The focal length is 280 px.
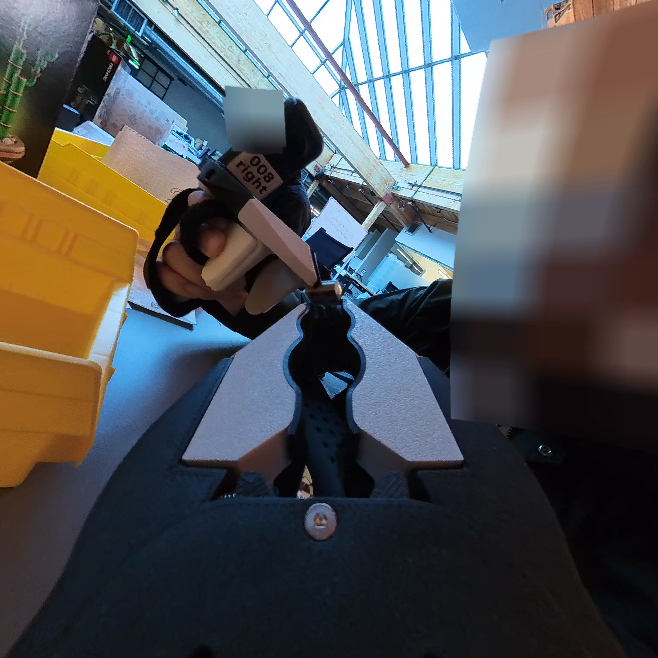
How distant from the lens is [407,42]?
4.582 m

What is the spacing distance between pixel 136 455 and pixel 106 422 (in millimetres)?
193

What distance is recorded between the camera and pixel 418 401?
3.09 inches

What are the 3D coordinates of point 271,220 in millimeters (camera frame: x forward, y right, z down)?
(151, -31, -59)

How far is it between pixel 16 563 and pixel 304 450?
21.6cm

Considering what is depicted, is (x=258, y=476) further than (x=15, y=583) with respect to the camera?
No

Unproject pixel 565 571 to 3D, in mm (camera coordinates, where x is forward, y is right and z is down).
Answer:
(47, 40, 41)

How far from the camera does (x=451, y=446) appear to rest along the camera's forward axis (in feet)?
0.219

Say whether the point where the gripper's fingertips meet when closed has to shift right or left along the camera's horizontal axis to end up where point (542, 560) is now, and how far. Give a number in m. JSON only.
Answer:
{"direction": "right", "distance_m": 0.038}

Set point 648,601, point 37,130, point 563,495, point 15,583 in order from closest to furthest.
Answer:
1. point 15,583
2. point 648,601
3. point 563,495
4. point 37,130

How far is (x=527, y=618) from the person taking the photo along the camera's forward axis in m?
0.040

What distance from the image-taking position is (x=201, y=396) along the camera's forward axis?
8.1 centimetres

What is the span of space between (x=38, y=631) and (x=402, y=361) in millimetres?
93

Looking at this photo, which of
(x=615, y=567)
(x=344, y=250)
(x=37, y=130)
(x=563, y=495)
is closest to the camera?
(x=615, y=567)

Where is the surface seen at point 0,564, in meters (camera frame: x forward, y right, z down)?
(0.126, -0.150, 0.108)

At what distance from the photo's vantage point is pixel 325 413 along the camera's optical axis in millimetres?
386

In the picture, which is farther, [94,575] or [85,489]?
[85,489]

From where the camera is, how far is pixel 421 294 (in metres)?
0.467

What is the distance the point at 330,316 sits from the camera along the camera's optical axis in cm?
38.6

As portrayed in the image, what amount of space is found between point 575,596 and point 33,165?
566 mm

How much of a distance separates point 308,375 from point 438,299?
0.797ft

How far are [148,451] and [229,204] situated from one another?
0.140 metres

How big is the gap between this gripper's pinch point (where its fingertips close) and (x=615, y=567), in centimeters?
31.7

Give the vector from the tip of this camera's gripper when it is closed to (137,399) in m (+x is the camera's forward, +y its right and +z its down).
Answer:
(0.089, -0.167, 0.076)

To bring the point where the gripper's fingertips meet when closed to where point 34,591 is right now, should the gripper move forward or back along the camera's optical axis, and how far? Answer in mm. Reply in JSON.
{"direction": "back", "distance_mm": 27}

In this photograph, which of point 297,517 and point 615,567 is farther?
point 615,567

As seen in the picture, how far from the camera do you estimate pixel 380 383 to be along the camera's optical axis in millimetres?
84
